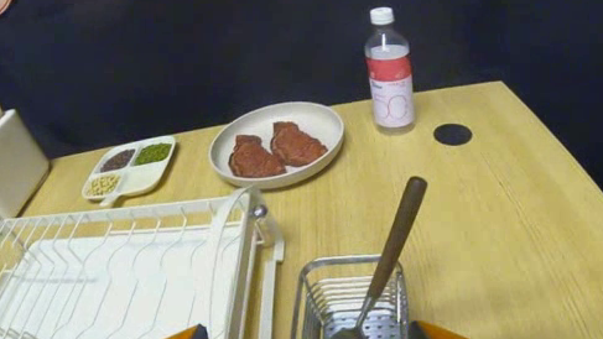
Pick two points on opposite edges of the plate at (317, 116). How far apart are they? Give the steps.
True size ~ 19.7 cm
Edge pixels: (211, 162), (343, 129)
Apparent size = sqrt((343 - 211)**2 + (162 - 129)**2) = 136 px
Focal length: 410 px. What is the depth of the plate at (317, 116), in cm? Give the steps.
Distance = focal length * true size / apparent size = 410 * 19.7 / 136 = 59.4 cm
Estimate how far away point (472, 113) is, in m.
0.559
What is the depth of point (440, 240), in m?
0.380
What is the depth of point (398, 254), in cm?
24.8
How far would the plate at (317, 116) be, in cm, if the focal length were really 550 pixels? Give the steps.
Distance = focal length * true size / apparent size = 550 * 19.7 / 136 = 79.7 cm
